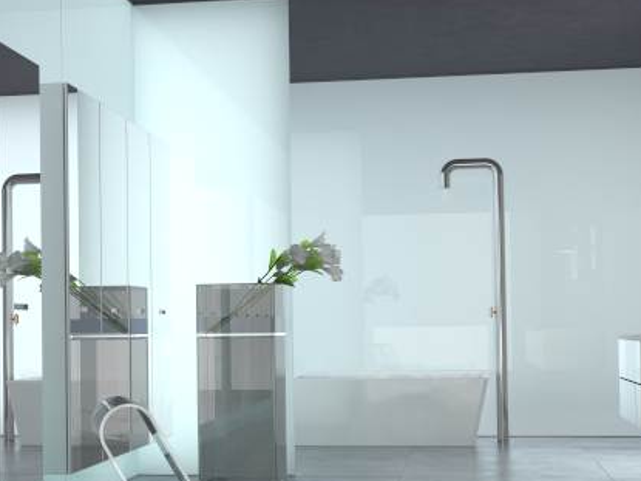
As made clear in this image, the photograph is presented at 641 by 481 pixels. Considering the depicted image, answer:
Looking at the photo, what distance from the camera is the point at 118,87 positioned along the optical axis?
1049 cm

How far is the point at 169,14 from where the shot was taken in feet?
36.1

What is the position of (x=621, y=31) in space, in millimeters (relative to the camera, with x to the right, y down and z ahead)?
(2703, -1876, 12666)

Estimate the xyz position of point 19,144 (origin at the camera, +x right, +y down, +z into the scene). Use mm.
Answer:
(-1518, -483, 6829)

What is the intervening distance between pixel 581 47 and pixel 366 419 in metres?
4.10

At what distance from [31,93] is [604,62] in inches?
330

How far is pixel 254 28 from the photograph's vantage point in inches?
430

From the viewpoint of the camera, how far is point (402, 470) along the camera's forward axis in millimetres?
11038

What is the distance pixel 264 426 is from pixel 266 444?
135 millimetres

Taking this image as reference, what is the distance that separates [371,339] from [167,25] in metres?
4.81

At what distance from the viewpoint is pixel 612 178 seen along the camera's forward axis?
565 inches

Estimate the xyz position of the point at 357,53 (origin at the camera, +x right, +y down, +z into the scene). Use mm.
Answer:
(348, -1796, 13313)

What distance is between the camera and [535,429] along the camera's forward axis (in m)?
14.3

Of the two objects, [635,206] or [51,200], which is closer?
[51,200]

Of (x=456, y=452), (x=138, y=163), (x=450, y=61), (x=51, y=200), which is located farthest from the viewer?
(x=450, y=61)

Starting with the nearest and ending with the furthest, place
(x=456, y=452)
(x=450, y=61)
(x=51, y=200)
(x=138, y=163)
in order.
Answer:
(x=51, y=200) → (x=138, y=163) → (x=456, y=452) → (x=450, y=61)

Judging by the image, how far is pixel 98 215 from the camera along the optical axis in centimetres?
830

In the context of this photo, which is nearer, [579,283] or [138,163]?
[138,163]

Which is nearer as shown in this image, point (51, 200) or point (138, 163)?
point (51, 200)

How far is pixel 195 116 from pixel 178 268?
1.22 metres

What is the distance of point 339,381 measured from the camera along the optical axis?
13.3m

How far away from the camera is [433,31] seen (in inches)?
489

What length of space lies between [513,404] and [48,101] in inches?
310
